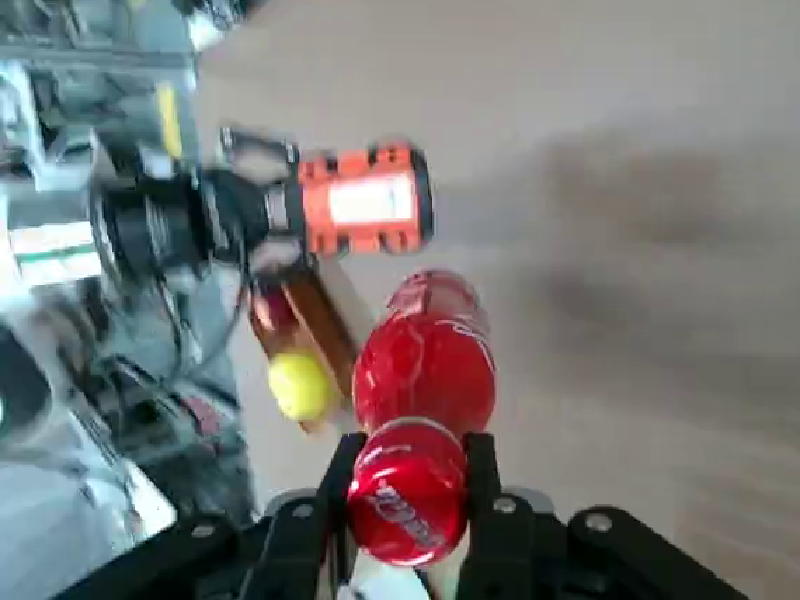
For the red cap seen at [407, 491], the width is 2.5cm.
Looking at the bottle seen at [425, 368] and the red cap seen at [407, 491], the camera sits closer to the red cap.
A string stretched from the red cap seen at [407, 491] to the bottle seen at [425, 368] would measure 5.4cm.
